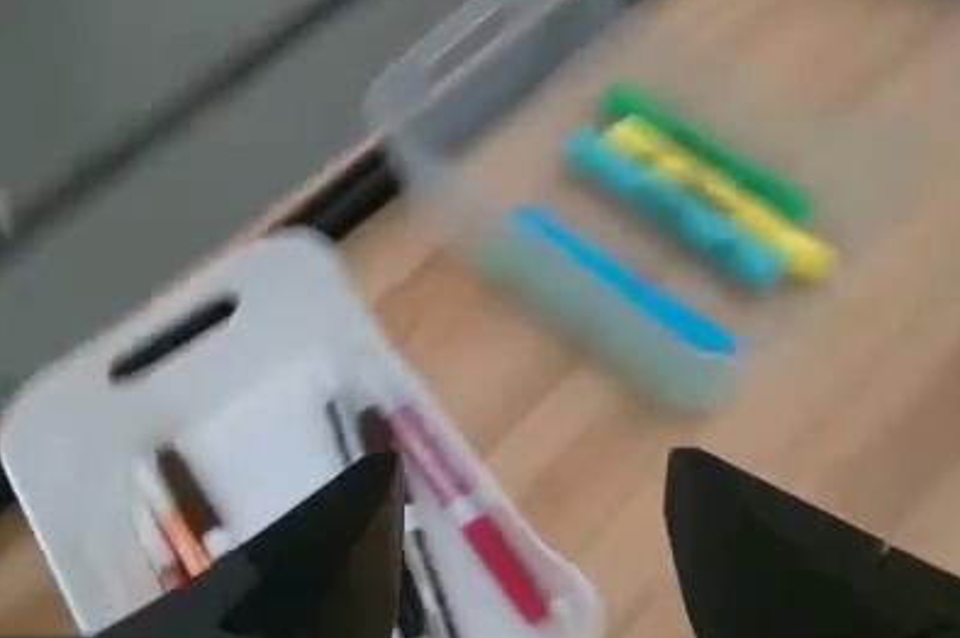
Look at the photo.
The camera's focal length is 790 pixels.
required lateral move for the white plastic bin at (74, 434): left
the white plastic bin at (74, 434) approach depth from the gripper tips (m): 0.179
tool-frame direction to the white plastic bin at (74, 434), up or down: down
